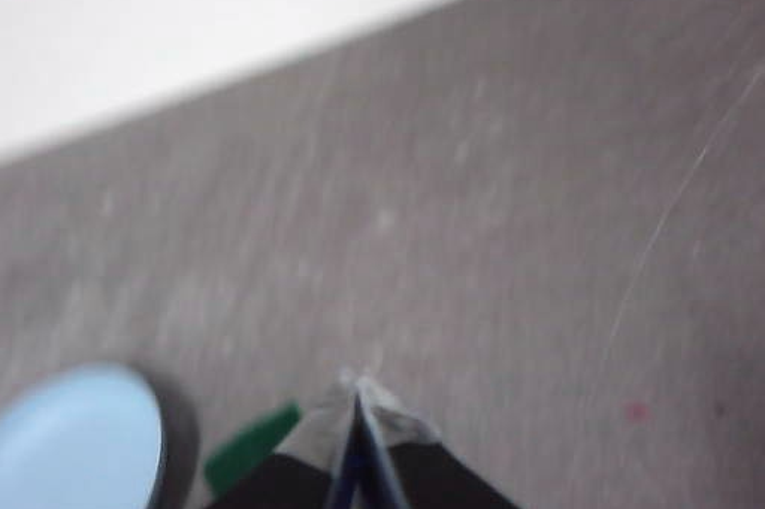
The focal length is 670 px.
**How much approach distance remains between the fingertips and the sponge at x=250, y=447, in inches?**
8.2 inches

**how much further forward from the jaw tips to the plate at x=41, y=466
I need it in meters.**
0.291 meters

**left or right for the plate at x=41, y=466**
left

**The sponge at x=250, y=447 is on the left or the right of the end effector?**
left

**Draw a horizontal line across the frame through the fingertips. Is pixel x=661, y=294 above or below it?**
above

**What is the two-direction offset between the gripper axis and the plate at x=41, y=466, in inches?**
left by 9.1 inches, down by 9.6 inches

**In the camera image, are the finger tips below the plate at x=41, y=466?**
no

